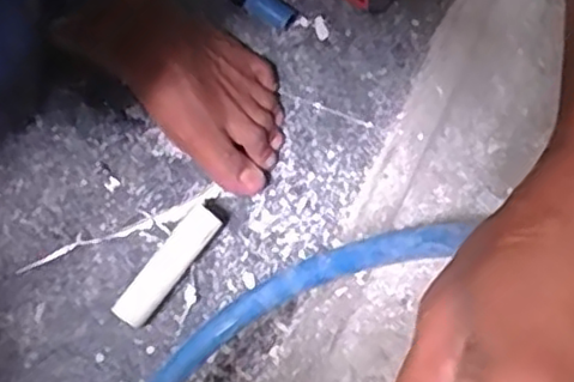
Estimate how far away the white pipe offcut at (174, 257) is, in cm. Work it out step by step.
Opposite edges: (211, 210), (123, 322)
True span ≈ 10.7 cm
Apparent span = √((211 - 123)² + (322 - 210)²) = 142 px
Focal length ≈ 770 px
Distance = focal length · true span / apparent span = 770 · 10.7 / 142 = 58.0 cm
